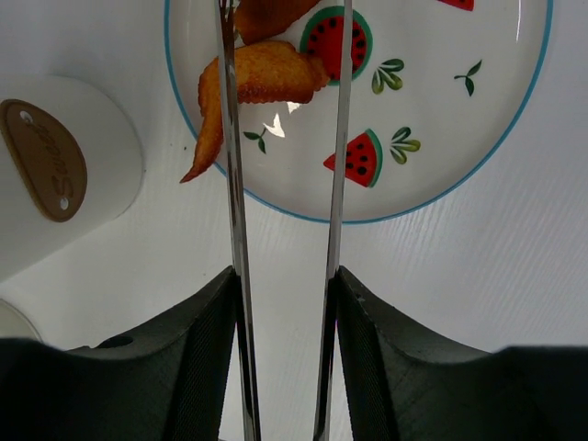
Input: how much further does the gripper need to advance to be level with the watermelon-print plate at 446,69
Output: roughly 0.119 m
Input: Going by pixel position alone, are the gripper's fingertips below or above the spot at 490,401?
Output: above
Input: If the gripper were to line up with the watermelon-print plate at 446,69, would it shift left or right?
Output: right
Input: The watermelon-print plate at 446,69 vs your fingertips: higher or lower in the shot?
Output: higher
